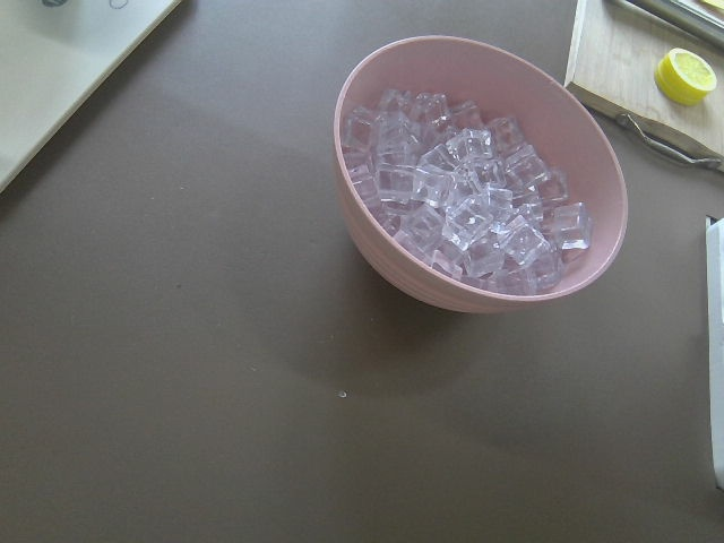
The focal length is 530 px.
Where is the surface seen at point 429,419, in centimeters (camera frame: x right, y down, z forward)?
(4.4, 9.5, 34.6)

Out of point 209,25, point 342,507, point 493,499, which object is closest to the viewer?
point 342,507

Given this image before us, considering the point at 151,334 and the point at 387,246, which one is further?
the point at 151,334

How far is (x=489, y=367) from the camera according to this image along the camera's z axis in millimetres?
374

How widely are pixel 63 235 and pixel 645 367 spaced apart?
428 mm

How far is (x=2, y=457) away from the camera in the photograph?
27.4cm

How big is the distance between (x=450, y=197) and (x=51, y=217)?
0.843ft

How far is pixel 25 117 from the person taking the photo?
1.165 ft

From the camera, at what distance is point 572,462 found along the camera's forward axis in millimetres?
361

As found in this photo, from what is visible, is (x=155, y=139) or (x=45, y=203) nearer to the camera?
(x=45, y=203)

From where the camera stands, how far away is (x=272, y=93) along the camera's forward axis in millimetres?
425

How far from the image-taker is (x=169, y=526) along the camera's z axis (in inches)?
11.08

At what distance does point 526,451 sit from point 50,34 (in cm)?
45.5

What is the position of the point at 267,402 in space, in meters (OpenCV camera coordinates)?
(-0.058, 0.078, 0.322)

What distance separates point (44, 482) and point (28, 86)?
265 mm

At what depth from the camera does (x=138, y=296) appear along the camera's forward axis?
328mm

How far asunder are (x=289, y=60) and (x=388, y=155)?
15.5cm

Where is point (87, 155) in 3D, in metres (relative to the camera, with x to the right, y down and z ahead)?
(-0.188, -0.081, 0.359)

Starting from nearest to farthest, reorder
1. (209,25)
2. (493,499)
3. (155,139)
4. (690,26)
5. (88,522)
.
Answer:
(88,522), (493,499), (155,139), (209,25), (690,26)

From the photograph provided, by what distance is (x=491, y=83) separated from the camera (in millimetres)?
392

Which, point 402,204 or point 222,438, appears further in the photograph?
point 402,204

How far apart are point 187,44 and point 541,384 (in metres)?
0.380

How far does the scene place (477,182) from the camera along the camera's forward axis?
367 millimetres
